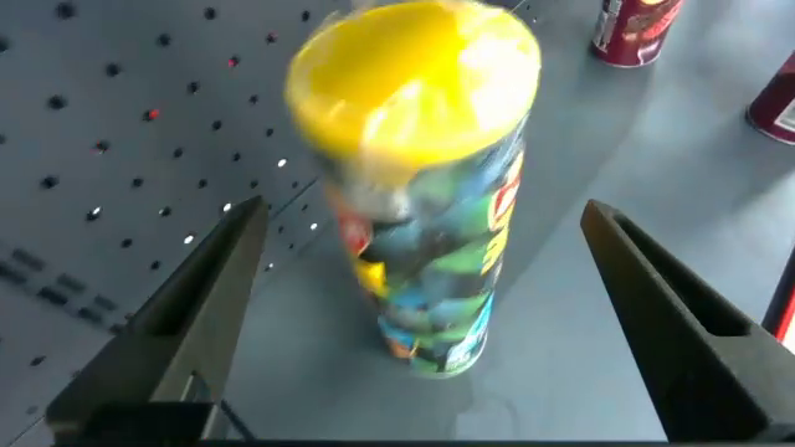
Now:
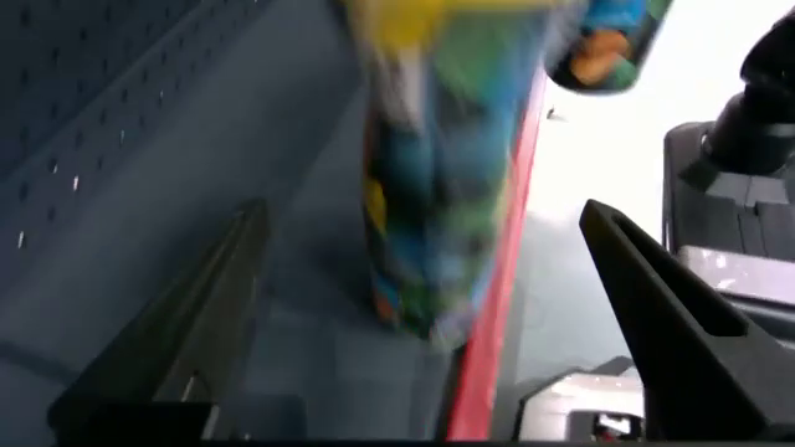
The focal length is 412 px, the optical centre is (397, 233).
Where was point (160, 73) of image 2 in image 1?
hidden
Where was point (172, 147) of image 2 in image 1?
hidden
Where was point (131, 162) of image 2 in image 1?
[331, 225]
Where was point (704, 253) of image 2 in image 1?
out of view
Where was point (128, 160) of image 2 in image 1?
[329, 224]
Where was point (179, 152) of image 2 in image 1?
hidden
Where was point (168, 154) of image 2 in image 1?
hidden
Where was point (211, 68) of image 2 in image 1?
hidden
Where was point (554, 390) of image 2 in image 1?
out of view
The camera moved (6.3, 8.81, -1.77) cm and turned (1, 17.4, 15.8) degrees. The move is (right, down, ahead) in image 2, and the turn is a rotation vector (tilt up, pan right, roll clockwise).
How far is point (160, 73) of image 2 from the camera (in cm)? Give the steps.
Same point in image 1: hidden, so can't triangulate
Depth by eye ~ 35.1 cm
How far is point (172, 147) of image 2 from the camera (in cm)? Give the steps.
Same point in image 1: hidden, so can't triangulate
Depth by eye ~ 34.5 cm
